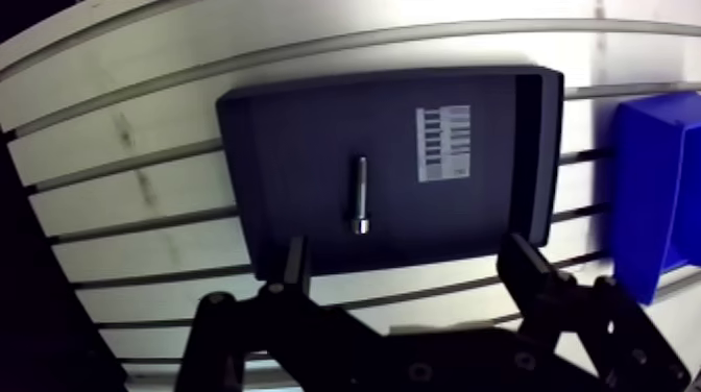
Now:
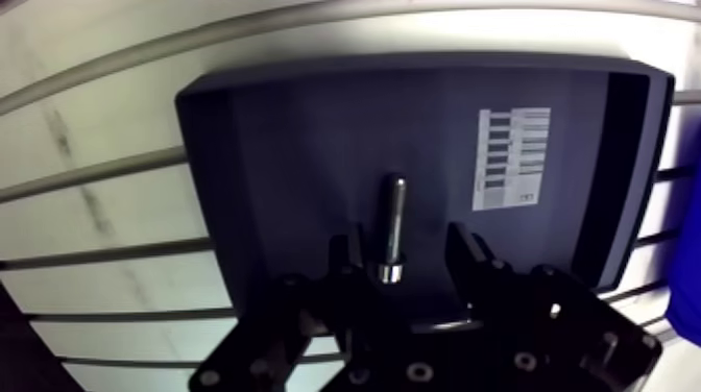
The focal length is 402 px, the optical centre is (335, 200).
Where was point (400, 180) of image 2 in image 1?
[362, 158]
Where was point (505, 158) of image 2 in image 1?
[439, 143]
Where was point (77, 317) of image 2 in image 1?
[118, 283]
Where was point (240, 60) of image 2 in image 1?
[255, 81]
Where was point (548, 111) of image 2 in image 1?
[468, 107]
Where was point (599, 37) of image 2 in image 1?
[507, 51]
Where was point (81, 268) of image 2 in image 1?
[129, 237]
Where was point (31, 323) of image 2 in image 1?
[76, 292]
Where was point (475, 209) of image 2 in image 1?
[421, 180]
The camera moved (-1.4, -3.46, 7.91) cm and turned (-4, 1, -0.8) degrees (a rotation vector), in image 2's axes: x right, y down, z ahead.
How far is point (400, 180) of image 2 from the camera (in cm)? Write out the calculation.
In image 1: (362, 158)
Lens distortion: small
With the camera's turn undone = (362, 158) rotated by (4, -1, 0.8) degrees = (356, 130)
Shift in y = 130 - 180 = -50 px
Pixels from centre = 130 - 200 = -70 px
Depth = (focal length * move down - pixels from centre * move ahead) / shift = (402 * (-3.46) - (-70) * 7.91) / (-50) = (-1390.92 - (-553.7)) / (-50) = -837.22 / (-50) = 16.7 cm
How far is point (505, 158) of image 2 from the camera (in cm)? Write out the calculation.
In image 1: (439, 143)
Lens distortion: too large to triangulate
Depth ~ 17.0 cm
